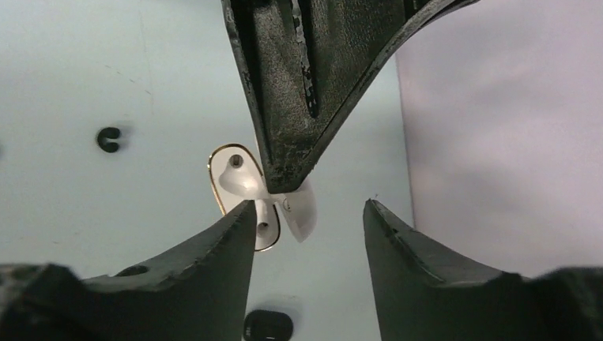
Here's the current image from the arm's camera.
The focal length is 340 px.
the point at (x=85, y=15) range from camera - 36.0 cm
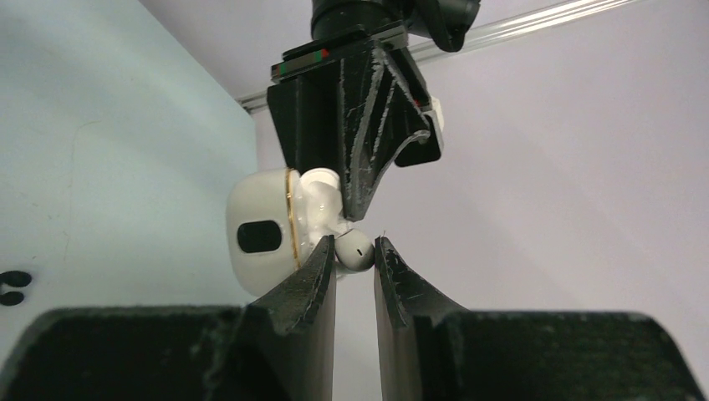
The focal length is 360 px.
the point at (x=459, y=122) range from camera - 70.3 cm
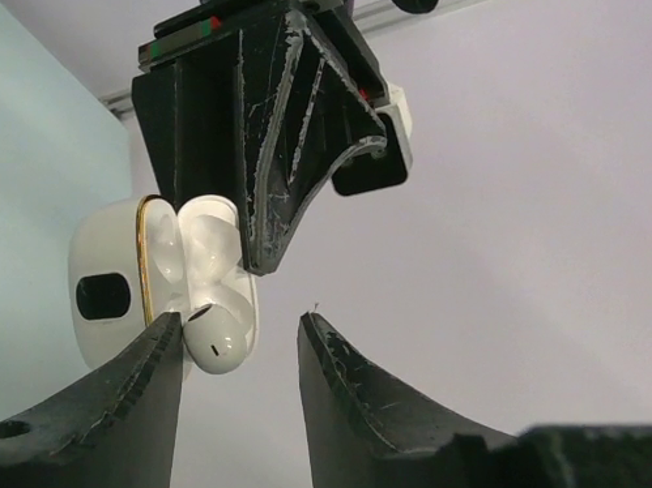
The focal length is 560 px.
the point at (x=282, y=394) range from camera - 64.7 cm
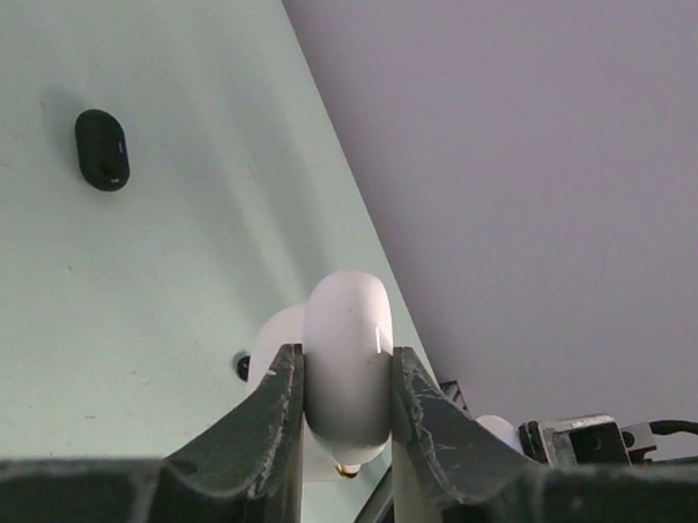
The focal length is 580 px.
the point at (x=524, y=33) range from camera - 77.5 cm
